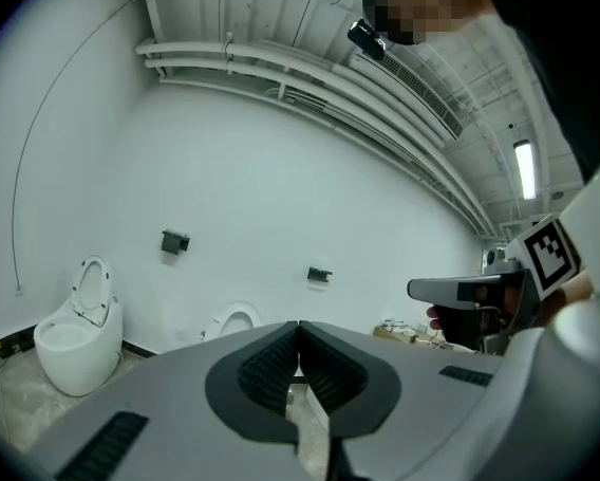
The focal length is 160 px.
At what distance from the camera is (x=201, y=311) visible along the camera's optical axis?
3.349 ft

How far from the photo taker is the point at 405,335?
124.5cm

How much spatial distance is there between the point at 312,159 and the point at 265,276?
109.3 cm

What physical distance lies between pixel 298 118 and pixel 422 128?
47.78 inches

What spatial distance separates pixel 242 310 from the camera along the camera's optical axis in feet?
2.799

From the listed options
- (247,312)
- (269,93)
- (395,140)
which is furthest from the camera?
(395,140)

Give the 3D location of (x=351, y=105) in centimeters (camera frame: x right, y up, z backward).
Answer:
(45.2, 118.5, -112.4)

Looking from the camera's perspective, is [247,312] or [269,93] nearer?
[247,312]

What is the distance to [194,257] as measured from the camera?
1035mm

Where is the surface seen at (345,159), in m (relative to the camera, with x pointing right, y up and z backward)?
(0.460, 0.814, -1.470)

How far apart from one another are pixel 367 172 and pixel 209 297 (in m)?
1.846

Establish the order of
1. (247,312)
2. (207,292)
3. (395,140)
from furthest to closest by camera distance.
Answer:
(395,140)
(207,292)
(247,312)

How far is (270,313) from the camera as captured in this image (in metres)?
1.182

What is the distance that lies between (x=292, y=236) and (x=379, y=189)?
109.8 centimetres

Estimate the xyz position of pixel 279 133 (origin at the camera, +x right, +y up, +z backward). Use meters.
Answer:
(-0.181, 0.959, -1.273)

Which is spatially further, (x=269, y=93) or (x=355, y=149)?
(x=355, y=149)

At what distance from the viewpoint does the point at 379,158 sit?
5.330ft

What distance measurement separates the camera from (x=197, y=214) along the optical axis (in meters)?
1.052

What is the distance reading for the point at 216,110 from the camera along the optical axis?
110.4cm

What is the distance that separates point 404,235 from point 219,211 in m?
1.886

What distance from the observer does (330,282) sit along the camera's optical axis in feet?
4.420

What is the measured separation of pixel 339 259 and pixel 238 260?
2.776 ft
